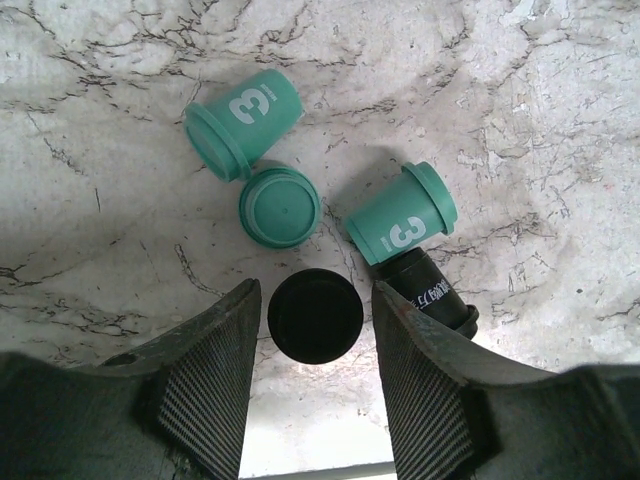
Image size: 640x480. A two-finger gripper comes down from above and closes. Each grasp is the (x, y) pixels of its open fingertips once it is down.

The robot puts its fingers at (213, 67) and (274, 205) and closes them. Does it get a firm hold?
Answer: No

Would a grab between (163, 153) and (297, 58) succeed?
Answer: Yes

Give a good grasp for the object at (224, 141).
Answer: [[156, 173], [338, 91]]

